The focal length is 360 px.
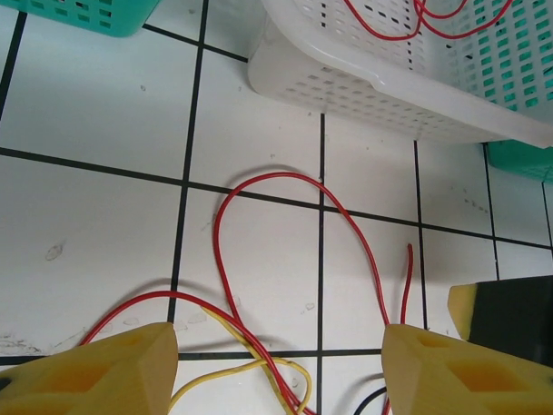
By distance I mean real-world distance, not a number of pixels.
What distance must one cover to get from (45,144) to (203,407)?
0.167 meters

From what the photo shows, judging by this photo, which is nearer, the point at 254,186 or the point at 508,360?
the point at 508,360

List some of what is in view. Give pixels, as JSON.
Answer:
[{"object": "red cable", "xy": [216, 235]}, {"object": "yellow cable", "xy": [242, 368]}]

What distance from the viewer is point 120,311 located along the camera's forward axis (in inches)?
7.40

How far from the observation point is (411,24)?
1.144 feet

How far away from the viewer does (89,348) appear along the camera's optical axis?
75 mm

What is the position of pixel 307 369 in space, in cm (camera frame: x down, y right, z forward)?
(10.5, 2.0, 23.1)

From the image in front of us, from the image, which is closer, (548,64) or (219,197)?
(219,197)

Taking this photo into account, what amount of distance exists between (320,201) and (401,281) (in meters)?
0.094

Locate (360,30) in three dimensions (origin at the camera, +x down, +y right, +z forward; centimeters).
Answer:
(-15.5, 7.4, 31.5)

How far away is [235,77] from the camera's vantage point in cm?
25.2

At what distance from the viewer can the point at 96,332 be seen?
0.181m

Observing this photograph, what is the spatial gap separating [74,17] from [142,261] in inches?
5.44

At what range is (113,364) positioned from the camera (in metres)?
0.069

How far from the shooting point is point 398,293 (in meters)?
0.278

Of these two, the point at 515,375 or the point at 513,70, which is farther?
the point at 513,70

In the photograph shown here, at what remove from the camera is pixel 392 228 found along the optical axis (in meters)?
0.290

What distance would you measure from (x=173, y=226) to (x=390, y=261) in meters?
0.168
